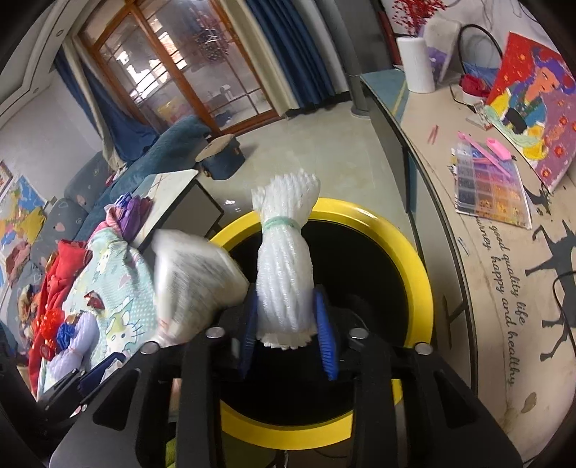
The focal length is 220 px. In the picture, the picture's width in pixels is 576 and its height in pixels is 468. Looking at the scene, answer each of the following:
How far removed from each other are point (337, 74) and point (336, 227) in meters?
1.82

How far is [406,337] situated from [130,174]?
208.0cm

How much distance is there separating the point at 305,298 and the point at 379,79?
0.96 m

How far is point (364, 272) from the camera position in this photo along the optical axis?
273 millimetres

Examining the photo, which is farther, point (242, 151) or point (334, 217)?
point (242, 151)

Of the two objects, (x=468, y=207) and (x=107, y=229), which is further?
(x=107, y=229)

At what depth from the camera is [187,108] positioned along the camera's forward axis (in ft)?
6.57

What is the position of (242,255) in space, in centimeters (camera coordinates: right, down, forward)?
(-5.9, 2.5, 29.0)

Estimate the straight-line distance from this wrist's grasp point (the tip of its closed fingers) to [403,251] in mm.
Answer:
129

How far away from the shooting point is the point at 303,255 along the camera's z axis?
0.387 feet

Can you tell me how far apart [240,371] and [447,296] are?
14.94 inches

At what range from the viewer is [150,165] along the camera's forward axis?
1.43 meters

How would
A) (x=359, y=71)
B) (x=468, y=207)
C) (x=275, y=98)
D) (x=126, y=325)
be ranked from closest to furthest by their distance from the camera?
(x=126, y=325), (x=468, y=207), (x=359, y=71), (x=275, y=98)

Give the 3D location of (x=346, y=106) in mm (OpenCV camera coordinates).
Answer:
(503, -1097, 1575)

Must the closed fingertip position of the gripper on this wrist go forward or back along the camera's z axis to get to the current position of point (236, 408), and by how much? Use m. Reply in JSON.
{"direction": "forward", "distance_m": 0.028}

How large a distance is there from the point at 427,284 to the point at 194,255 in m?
0.18

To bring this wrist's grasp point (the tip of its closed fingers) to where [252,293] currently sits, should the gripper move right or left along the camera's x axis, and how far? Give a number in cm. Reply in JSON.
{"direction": "left", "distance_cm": 1.8}

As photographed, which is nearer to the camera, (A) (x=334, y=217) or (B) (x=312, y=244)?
(A) (x=334, y=217)

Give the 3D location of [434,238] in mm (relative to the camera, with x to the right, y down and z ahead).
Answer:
(293, 4, 366)

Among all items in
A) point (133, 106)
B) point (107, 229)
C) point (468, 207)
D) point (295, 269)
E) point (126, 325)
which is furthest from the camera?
point (133, 106)

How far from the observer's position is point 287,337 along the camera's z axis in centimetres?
10.4

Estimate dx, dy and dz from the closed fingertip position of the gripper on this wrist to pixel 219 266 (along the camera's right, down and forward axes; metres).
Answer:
(-0.043, -0.018, 0.004)

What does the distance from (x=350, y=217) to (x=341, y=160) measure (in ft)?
3.36

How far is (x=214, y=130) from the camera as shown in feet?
7.13

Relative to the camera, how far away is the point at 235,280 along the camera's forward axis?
5.40 inches

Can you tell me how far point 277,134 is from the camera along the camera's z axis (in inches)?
67.14

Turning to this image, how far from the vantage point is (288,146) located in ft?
4.88
